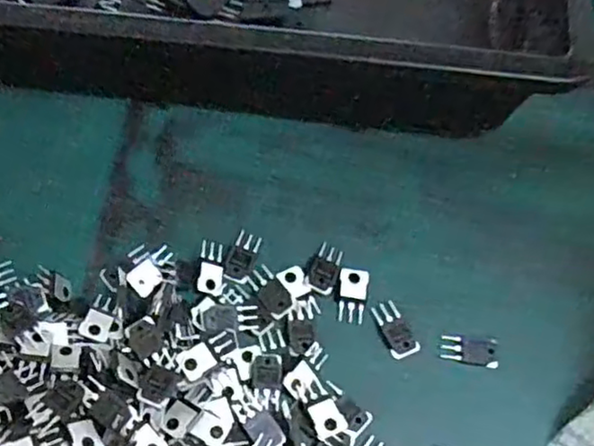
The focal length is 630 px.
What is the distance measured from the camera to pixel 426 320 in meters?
0.369

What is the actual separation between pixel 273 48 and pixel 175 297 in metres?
0.169

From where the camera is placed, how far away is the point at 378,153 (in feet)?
1.337

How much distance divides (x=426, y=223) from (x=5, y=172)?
0.829ft

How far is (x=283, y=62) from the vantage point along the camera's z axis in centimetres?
40.9

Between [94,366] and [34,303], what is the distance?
48mm

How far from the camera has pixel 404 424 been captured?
342 mm

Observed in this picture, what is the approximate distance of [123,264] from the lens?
1.128 feet

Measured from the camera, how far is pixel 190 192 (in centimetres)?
38.0

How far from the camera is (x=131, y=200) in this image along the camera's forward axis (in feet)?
1.217

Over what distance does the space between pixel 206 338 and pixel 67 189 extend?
0.133 m

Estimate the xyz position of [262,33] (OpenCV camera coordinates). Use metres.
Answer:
(-0.024, -0.114, 0.408)

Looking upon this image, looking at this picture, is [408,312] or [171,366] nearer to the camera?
[171,366]

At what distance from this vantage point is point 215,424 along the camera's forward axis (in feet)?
1.002

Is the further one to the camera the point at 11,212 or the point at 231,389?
the point at 11,212

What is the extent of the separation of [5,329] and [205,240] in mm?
124

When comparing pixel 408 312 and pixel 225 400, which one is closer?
pixel 225 400

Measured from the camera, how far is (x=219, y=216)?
0.375 m

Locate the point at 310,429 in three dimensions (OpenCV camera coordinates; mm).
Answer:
(7, 106, 320)

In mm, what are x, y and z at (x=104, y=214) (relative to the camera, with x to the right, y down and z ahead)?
(-114, -6, 364)

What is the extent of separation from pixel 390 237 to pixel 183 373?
15.0 centimetres
